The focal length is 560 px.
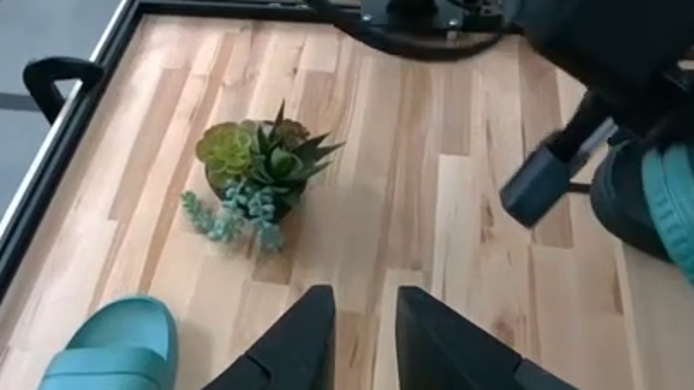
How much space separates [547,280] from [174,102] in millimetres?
467

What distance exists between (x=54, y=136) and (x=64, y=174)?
50 millimetres

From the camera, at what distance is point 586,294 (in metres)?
0.522

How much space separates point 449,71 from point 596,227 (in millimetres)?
258

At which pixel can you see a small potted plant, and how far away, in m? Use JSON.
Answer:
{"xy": [255, 176], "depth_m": 0.509}

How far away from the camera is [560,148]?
0.819ft

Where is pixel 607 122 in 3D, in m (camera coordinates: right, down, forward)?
(0.107, -0.030, 0.236)

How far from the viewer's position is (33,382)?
18.83 inches

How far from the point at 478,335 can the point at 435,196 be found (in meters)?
0.510

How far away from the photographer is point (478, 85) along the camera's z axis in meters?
0.680

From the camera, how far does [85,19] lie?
222.0 cm

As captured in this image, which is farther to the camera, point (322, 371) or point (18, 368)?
point (18, 368)

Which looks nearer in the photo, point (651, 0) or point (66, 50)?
point (651, 0)

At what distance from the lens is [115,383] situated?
1.373 feet

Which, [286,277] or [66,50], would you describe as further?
[66,50]

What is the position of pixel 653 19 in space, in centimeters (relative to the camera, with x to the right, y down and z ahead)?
(10.4, -5.9, 19.4)

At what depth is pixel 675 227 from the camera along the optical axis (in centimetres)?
22.7

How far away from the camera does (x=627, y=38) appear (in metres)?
0.198
